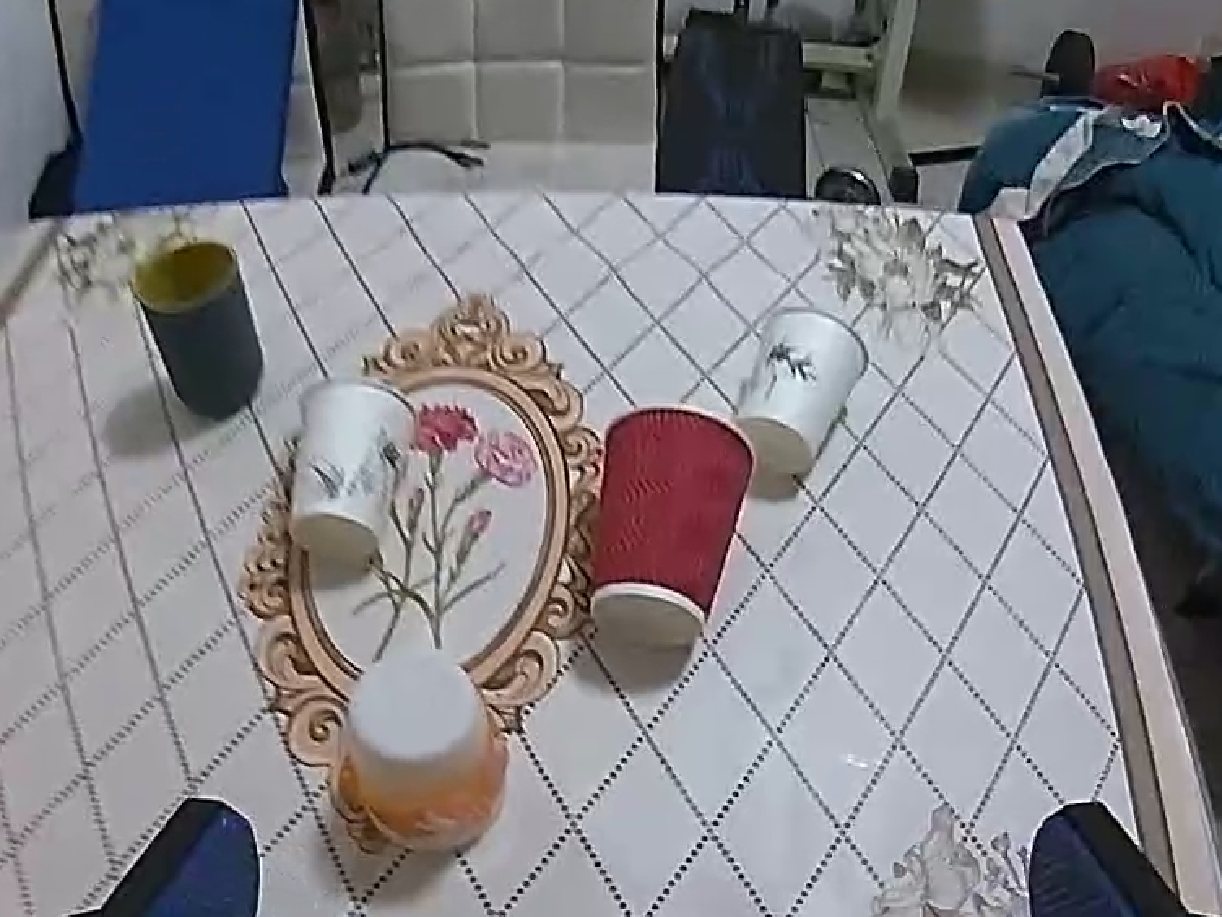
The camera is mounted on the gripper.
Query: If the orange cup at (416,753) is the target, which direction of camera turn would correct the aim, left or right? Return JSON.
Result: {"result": "left"}
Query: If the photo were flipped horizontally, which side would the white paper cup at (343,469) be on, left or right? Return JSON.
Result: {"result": "right"}
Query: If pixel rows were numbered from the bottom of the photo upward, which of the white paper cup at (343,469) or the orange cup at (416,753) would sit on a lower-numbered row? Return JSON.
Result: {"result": "the orange cup"}
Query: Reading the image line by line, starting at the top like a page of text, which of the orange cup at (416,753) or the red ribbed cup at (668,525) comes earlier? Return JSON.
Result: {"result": "the red ribbed cup"}
